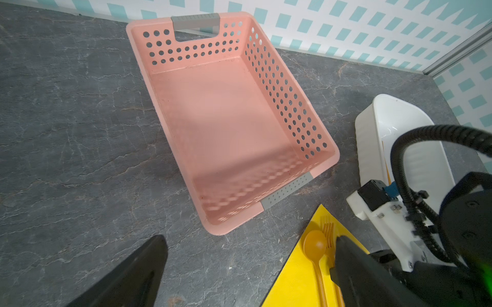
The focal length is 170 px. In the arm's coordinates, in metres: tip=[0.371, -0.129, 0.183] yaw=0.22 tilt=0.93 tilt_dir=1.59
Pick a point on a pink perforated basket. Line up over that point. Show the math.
Pink perforated basket: at (330, 148)
Spot straight below the gripper: (216, 239)
Error right in the picture: about 0.153 m
Error up in the picture: about 0.114 m
Picture right, in the arm's axes = (cos(yaw), sin(yaw)) = (cos(0.22), sin(0.22)) = (0.976, 0.218)
Picture up, in the arm's axes = (-sin(yaw), cos(yaw)) = (-0.218, 0.976)
Move = error right * picture right + error up * picture up = 0.153 * (0.976, 0.218) + 0.114 * (-0.218, 0.976) = (0.124, 0.145) m
New position = tip + move = (0.371, -0.129) + (0.124, 0.145) = (0.495, 0.016) m
Distance to move = sqrt(0.124^2 + 0.145^2) = 0.191 m
Lined up before the move (within 0.02 m)? 0.191 >= 0.02, so no
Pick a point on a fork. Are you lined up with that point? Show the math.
Fork: at (328, 233)
Spot straight below the gripper: (216, 239)
Error right in the picture: about 0.182 m
Error up in the picture: about 0.006 m
Picture right, in the arm's axes = (cos(yaw), sin(yaw)) = (cos(0.22), sin(0.22)) = (0.976, 0.218)
Picture up, in the arm's axes = (-sin(yaw), cos(yaw)) = (-0.218, 0.976)
Move = error right * picture right + error up * picture up = 0.182 * (0.976, 0.218) + 0.006 * (-0.218, 0.976) = (0.176, 0.046) m
New position = tip + move = (0.371, -0.129) + (0.176, 0.046) = (0.547, -0.083) m
Distance to move = sqrt(0.176^2 + 0.046^2) = 0.182 m
Lined up (within 0.02 m)? 0.182 >= 0.02, so no
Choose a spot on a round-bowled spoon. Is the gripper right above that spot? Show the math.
Round-bowled spoon: at (315, 247)
Spot straight below the gripper: (216, 239)
Error right in the picture: about 0.150 m
Error up in the picture: about -0.012 m
Picture right, in the arm's axes = (cos(yaw), sin(yaw)) = (cos(0.22), sin(0.22)) = (0.976, 0.218)
Picture up, in the arm's axes = (-sin(yaw), cos(yaw)) = (-0.218, 0.976)
Move = error right * picture right + error up * picture up = 0.150 * (0.976, 0.218) + (-0.012) * (-0.218, 0.976) = (0.149, 0.021) m
New position = tip + move = (0.371, -0.129) + (0.149, 0.021) = (0.520, -0.108) m
Distance to move = sqrt(0.149^2 + 0.021^2) = 0.150 m
Lined up (within 0.02 m)? 0.150 >= 0.02, so no
